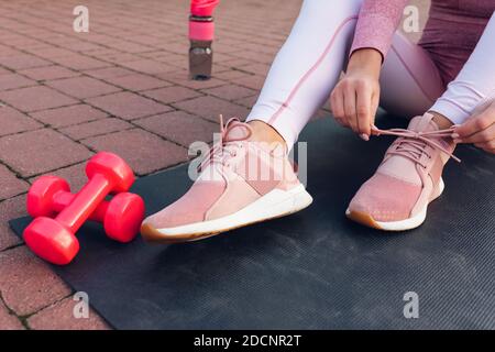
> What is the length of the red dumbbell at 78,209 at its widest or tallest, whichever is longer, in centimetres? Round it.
Somewhere around 18 cm.
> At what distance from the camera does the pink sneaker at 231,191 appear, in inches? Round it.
The camera is 43 in from the pink sneaker at 231,191.
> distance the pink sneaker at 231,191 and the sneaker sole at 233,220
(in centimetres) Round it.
Somewhere around 4 cm.
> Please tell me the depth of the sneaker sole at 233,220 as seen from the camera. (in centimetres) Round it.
Roughly 109 cm from the viewpoint.
